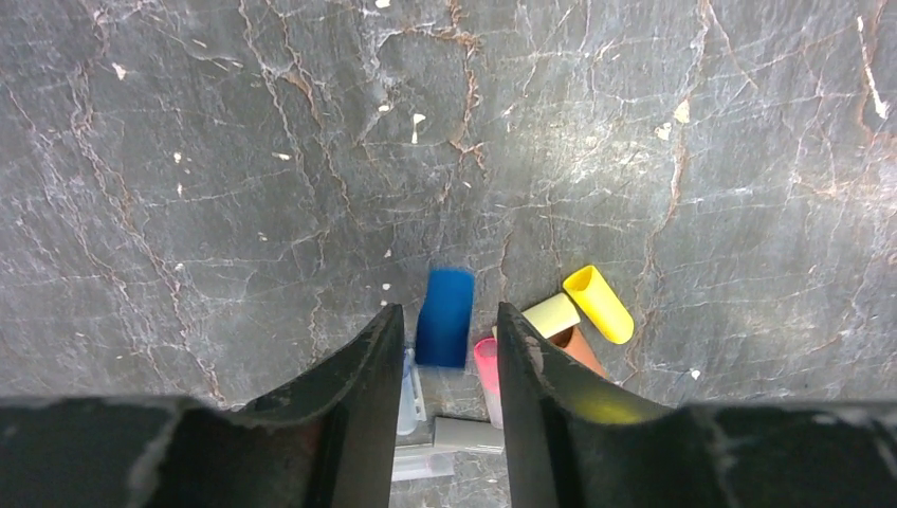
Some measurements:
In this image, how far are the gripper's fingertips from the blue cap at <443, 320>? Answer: It's 0.8 cm.
